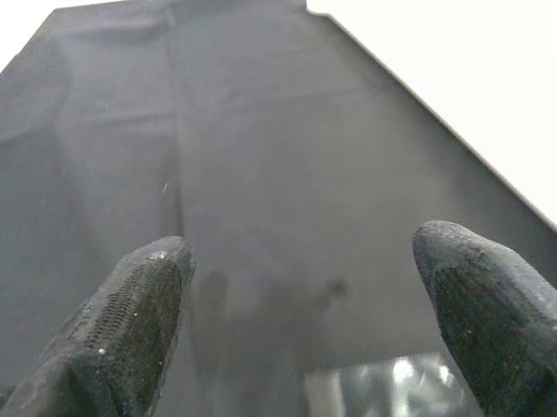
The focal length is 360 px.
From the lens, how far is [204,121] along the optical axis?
0.33m

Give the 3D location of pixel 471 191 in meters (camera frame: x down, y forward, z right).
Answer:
(-0.011, 0.234, 0.127)

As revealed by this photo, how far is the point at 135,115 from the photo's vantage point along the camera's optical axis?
1.115ft

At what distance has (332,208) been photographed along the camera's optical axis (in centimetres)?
23.9

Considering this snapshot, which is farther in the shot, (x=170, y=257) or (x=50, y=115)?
(x=50, y=115)

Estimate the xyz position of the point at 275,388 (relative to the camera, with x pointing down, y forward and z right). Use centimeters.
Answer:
(8.5, 16.6, -0.3)

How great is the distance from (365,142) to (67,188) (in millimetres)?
237

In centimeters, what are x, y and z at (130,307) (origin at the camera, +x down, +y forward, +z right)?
(1.9, 6.8, -2.9)

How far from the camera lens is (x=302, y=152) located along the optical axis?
0.28 metres

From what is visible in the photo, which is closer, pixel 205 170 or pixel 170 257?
pixel 170 257

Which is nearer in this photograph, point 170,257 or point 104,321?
point 104,321

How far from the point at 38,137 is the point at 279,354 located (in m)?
0.30

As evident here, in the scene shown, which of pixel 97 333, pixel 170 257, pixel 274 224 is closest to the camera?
pixel 97 333

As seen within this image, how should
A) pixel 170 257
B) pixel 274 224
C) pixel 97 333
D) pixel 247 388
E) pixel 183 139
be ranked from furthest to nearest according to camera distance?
pixel 183 139, pixel 274 224, pixel 247 388, pixel 170 257, pixel 97 333

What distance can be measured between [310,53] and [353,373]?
13.45 inches

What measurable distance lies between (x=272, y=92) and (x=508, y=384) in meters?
0.33

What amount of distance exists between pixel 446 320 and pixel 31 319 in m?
0.22

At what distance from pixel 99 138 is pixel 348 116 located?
0.22 metres

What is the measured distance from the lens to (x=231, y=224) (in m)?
0.23

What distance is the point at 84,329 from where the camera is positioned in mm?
62

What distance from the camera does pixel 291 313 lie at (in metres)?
0.19

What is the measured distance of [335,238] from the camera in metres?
0.22

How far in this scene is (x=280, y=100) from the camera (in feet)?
1.12
